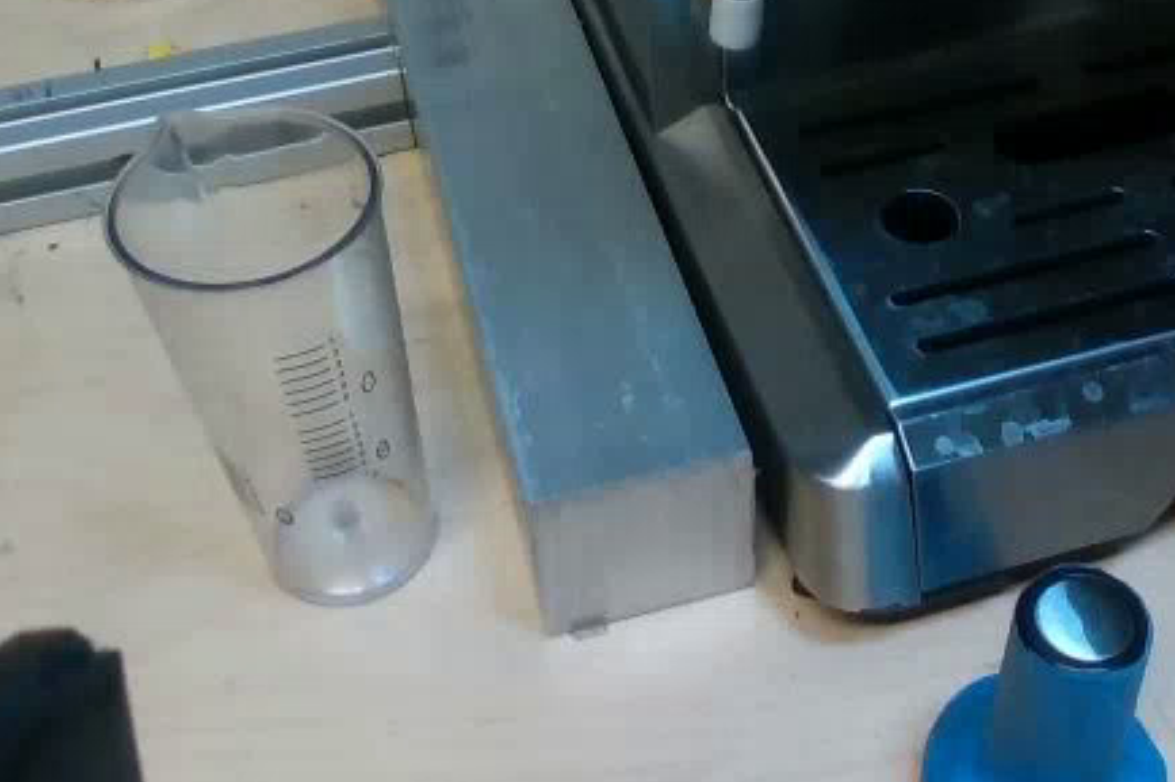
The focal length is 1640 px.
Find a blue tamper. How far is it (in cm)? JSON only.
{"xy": [1043, 775], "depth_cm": 32.4}
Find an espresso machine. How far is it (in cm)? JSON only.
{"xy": [1062, 36], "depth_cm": 44.1}
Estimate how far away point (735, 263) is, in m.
0.395
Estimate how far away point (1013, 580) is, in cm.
39.2
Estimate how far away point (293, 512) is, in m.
0.365
